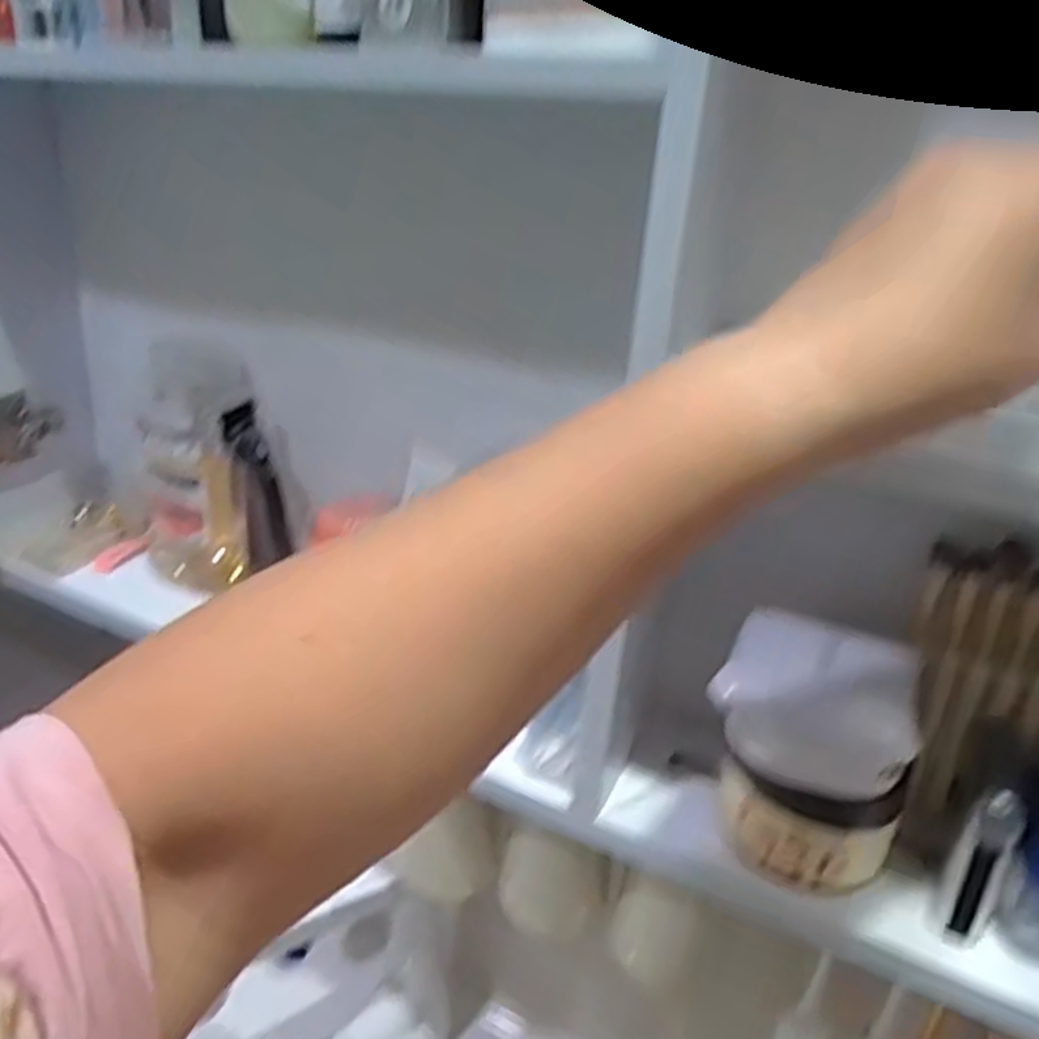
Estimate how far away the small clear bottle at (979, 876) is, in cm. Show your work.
Edges: (1006, 787), (950, 939)
Actual size ≈ 6.7 cm
Size in pixels = √((1006 - 950)² + (939 - 787)²) = 162 px
Focal length ≈ 850 px
Depth = focal length × actual size / size in pixels = 850 × 6.7 / 162 = 35.2 cm
